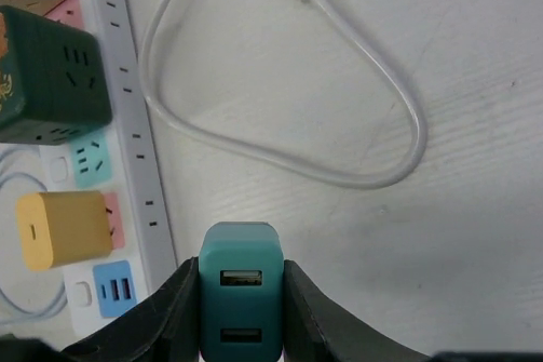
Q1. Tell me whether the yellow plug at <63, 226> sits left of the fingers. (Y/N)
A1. Y

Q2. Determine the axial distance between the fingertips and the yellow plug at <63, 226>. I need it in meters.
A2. 0.062

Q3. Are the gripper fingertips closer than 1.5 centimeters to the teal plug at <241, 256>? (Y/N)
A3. N

